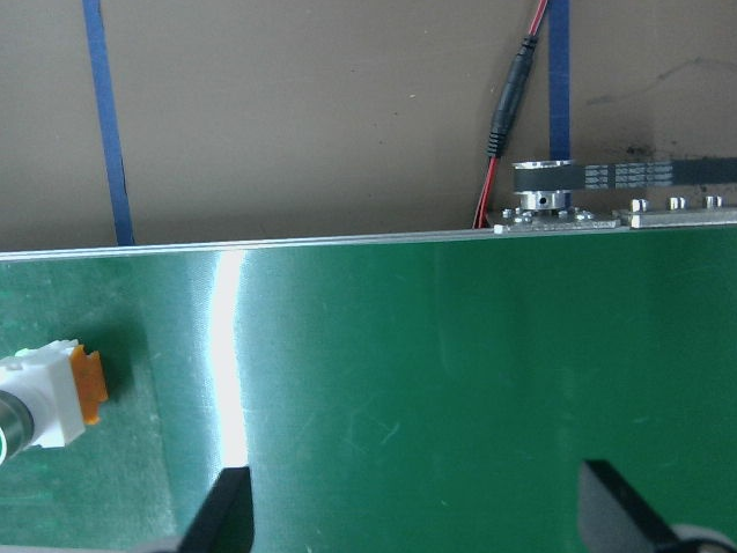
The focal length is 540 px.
- camera-nearest of the spot at pixel (330, 262) and the spot at pixel (45, 477): the spot at pixel (330, 262)
- the spot at pixel (538, 338) depth (from camera): 22.3cm
- depth to the spot at pixel (266, 513): 25.2cm
